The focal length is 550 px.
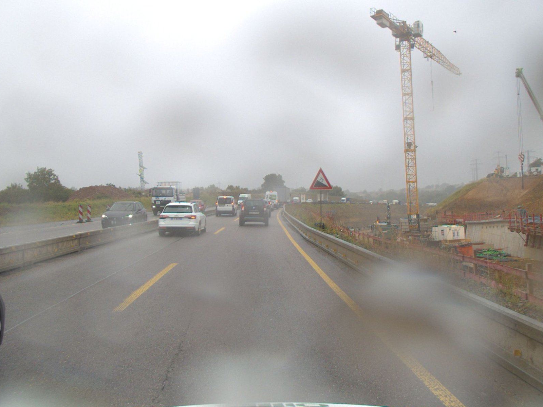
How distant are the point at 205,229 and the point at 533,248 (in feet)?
185

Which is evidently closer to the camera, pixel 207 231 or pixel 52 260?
pixel 52 260

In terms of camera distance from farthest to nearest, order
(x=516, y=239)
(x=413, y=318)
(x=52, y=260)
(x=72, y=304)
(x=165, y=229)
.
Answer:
(x=516, y=239) → (x=165, y=229) → (x=52, y=260) → (x=72, y=304) → (x=413, y=318)

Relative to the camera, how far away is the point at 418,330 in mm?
6621

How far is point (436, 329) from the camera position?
6.71m

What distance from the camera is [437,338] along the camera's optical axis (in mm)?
6301

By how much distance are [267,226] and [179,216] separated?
5802 mm

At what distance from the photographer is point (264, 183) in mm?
27091

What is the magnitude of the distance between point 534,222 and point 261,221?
4075cm

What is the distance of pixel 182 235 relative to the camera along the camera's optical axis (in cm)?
2253

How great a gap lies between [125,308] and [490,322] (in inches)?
188

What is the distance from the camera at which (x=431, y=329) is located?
677 centimetres

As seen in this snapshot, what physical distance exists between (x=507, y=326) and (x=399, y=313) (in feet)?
7.41

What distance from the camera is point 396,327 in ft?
22.4

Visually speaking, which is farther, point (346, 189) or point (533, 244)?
point (533, 244)

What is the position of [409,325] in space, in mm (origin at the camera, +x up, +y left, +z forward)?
(-1446, -1710, 6856)

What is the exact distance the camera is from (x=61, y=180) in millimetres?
40207

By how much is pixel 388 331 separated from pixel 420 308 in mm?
1509

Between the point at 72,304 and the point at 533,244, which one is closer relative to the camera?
the point at 72,304

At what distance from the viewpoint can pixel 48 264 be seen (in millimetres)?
12921

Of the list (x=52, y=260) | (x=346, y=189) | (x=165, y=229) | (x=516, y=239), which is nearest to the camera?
(x=52, y=260)

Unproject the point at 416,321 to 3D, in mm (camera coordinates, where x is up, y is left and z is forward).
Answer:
(-1452, -1877, 7153)

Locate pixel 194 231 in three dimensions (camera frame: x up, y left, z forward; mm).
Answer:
(-1110, 3228, 22834)
